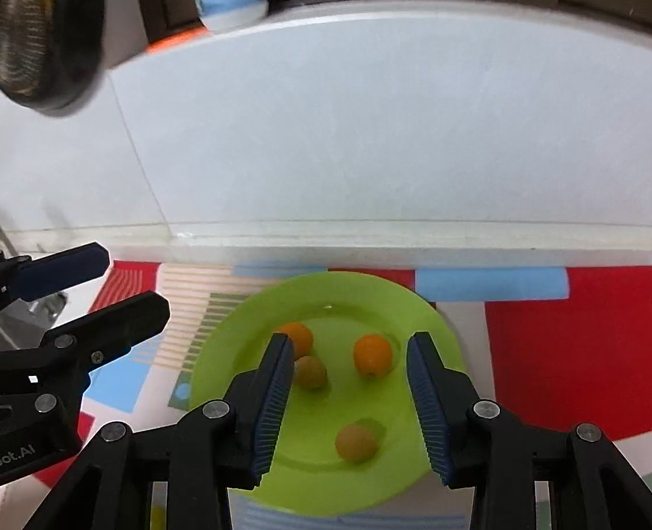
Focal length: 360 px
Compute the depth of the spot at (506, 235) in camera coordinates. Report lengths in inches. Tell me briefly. About 12.0 in from the camera.
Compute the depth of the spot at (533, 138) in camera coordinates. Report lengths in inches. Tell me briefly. About 9.4 in from the camera.
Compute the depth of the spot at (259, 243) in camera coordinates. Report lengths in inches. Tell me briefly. About 14.1 in from the camera.
